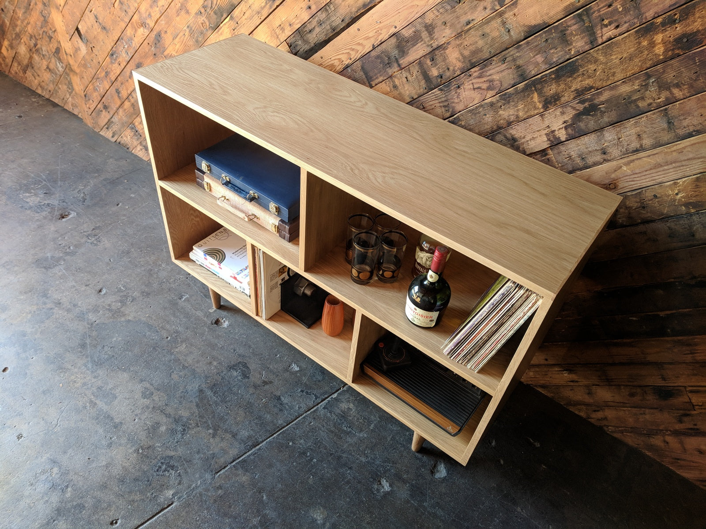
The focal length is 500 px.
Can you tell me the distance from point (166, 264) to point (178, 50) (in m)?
0.93

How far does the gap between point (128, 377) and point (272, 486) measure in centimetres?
66

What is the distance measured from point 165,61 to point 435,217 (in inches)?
39.9

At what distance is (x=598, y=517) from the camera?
5.15 ft

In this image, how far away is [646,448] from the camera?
172 centimetres

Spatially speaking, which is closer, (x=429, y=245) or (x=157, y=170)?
(x=429, y=245)

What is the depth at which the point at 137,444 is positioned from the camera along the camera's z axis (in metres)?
1.63

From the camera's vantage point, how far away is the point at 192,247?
200 cm

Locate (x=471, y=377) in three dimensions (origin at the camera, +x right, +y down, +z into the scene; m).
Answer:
(0.30, 0.29, 1.28)

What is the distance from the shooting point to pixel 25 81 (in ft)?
10.3

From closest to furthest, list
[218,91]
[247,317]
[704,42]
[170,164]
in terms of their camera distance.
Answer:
[704,42] → [218,91] → [170,164] → [247,317]

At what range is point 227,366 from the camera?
6.11 ft

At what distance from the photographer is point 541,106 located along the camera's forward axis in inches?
55.1

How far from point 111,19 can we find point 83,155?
0.74 m

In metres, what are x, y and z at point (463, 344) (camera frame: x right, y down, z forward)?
(0.28, 0.21, 1.28)

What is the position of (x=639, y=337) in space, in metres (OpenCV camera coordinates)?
(0.89, 0.23, 1.56)

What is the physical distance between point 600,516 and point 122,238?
2.16 metres

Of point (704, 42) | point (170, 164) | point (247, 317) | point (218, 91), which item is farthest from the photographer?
point (247, 317)

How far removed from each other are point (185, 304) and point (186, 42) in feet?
3.65

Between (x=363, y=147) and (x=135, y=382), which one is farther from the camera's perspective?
(x=135, y=382)

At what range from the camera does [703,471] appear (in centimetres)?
163

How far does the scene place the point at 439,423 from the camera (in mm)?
1527
